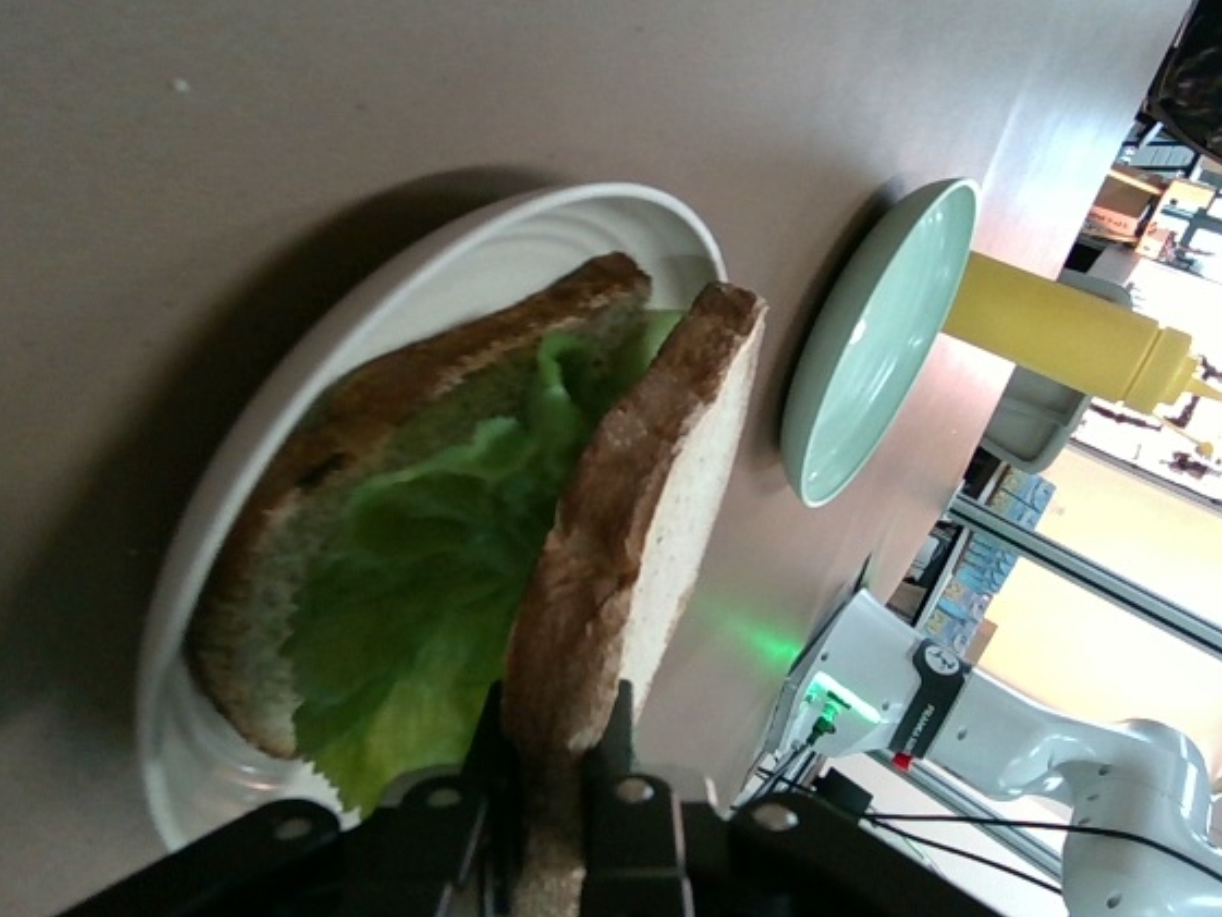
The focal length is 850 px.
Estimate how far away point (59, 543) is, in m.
0.15
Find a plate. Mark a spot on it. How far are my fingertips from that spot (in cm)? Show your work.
Where the fingertips would meet: at (561, 729), depth ≈ 16.4 cm
Plate: at (909, 279), depth ≈ 51.0 cm
Ahead = object depth − fingertip depth = 51.0 − 16.4 = 34.6 cm
Right of the fingertips ≈ 18.9 cm
Down from the fingertips ≈ -14.1 cm
Total distance = √(ahead² + right² + down²) = √(34.6² + 18.9² + (-14.1)²) = 41.9 cm
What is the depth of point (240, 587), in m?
0.16
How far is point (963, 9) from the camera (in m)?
0.40
